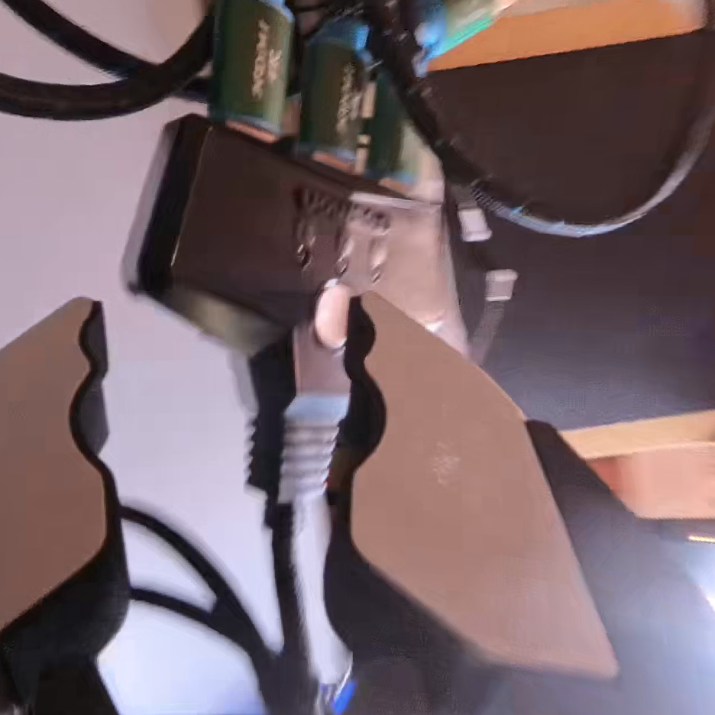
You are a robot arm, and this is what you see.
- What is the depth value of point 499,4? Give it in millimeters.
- Depth: 192 mm.
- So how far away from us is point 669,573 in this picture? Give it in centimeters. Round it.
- I'd say 8 cm.
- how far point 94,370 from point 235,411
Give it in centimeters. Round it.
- Best guess: 37 cm.
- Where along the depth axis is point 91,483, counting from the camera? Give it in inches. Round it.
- Roughly 3 in.
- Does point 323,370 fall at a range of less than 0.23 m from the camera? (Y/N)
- Y.
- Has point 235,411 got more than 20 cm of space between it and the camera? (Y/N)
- Y.
